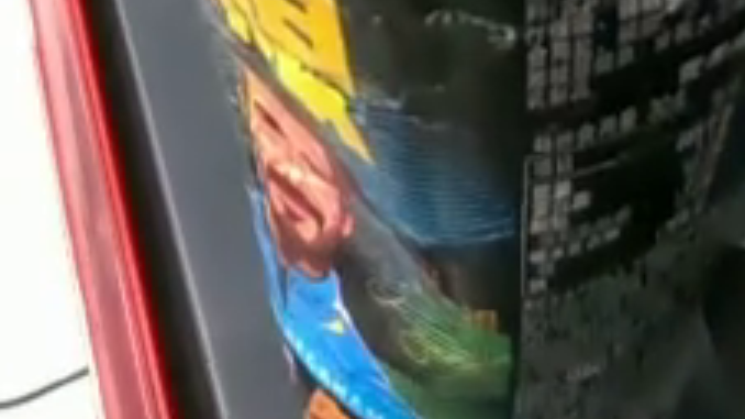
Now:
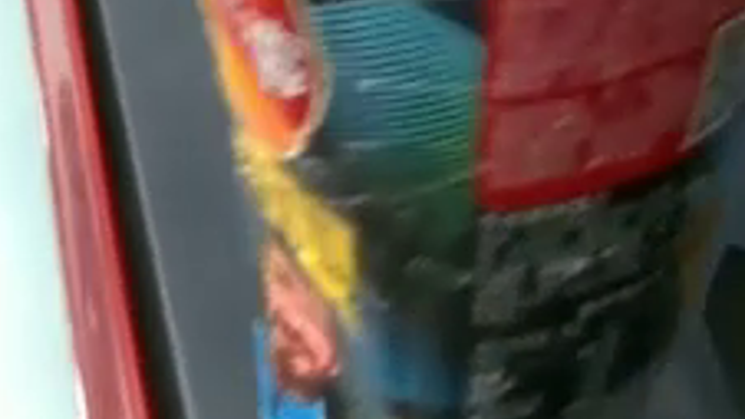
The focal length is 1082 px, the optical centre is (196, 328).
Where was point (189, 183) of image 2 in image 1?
[175, 45]
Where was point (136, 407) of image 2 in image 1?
[125, 306]
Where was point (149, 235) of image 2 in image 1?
[133, 109]
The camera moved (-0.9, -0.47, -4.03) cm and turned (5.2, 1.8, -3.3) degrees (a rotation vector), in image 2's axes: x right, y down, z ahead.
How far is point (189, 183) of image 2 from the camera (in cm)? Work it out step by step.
Same point in image 1: (175, 45)
Lens distortion: small
Corrected for the turn = (175, 45) rotated by (-5.2, -1.8, 3.3) degrees = (155, 146)
Shift in y = 146 − 183 = -37 px
Pixels from centre = 146 − 328 = -182 px
Depth = (focal length × move down − pixels from centre × move ahead) ÷ shift = (1082 × (-0.47) − (-182) × (-4.03)) ÷ (-37) = (-508.54 − 733.46) ÷ (-37) = -1242 ÷ (-37) = 33.6 cm
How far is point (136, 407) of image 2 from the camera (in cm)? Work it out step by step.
Same point in image 1: (125, 306)
Lens distortion: small
Corrected for the turn = (125, 306) rotated by (-5.2, -1.8, 3.3) degrees = (89, 399)
Shift in x = 89 − 136 = -47 px
Pixels from centre = 89 − 196 = -107 px
Depth = (focal length × move right − pixels from centre × move ahead) ÷ shift = (1082 × (-0.9) − (-107) × (-4.03)) ÷ (-47) = (-973.8 − 431.21) ÷ (-47) = -1405.01 ÷ (-47) = 29.9 cm
